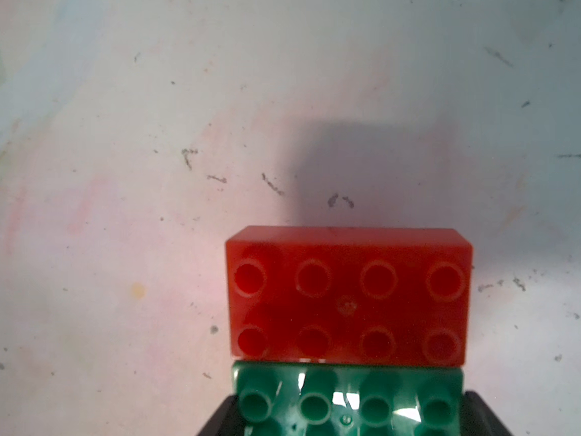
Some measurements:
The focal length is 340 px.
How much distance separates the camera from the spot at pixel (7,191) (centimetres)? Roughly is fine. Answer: around 15 cm
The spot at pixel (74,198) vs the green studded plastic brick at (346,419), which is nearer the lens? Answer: the green studded plastic brick at (346,419)
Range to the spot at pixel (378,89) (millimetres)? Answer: around 110 mm
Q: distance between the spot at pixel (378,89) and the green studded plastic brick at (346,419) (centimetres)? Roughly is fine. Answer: around 9 cm
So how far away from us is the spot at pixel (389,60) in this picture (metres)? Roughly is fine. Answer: around 0.11 m
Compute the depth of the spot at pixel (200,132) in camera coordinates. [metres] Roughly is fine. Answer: around 0.13 m
